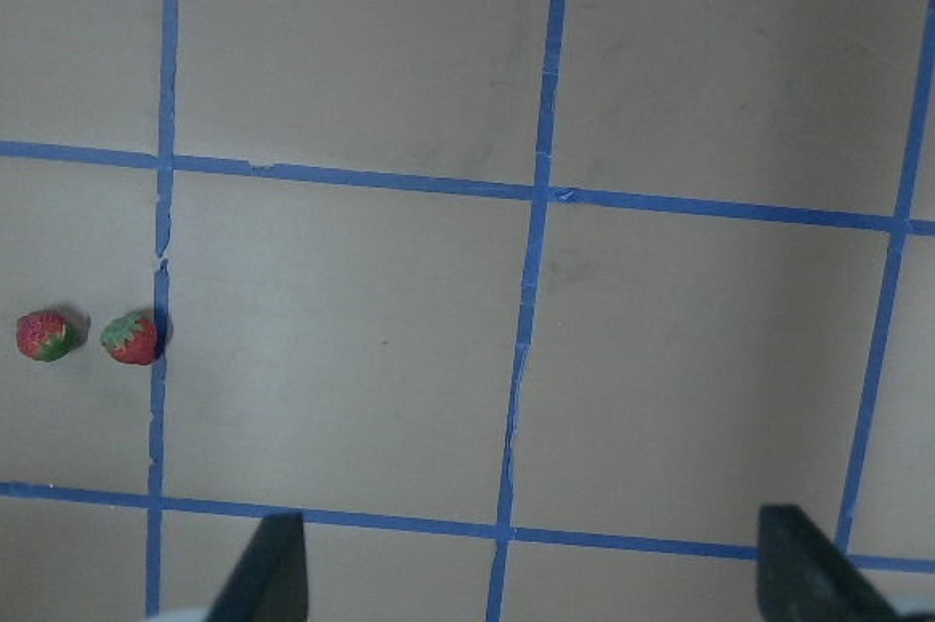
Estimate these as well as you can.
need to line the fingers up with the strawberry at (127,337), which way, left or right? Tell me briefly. Easy: left.
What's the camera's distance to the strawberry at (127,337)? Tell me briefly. Estimated at 473 mm.
